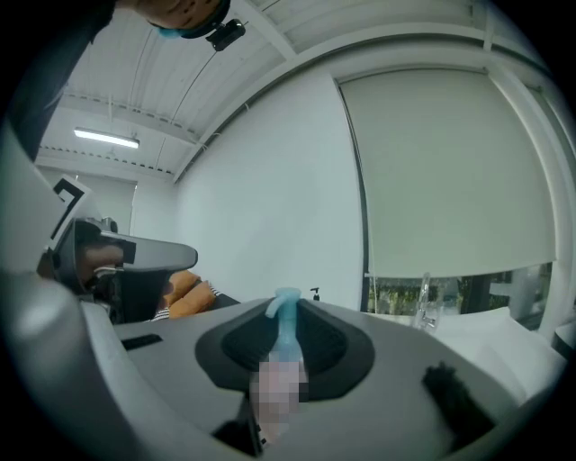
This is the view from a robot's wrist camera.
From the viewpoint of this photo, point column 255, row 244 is 91.9 centimeters away.
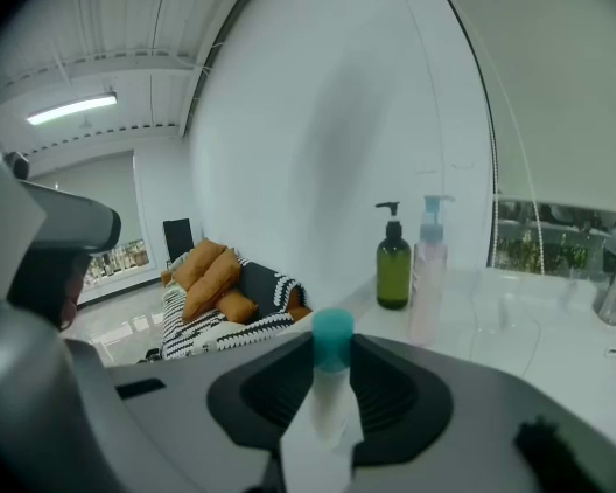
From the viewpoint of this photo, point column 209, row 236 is 225.2 centimeters away.
